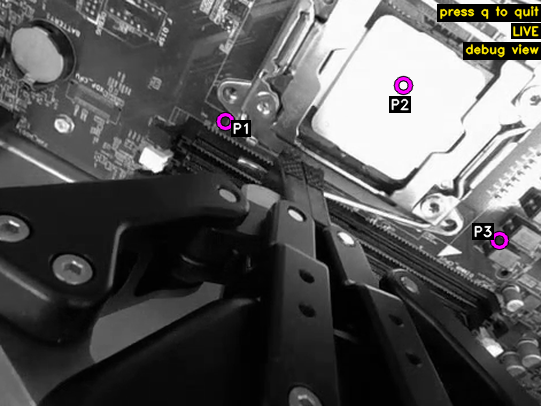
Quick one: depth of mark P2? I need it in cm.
roughly 14.2 cm
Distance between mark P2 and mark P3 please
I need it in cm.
roughly 7.2 cm
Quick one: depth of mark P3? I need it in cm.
roughly 16.9 cm
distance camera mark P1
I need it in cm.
roughly 16.6 cm
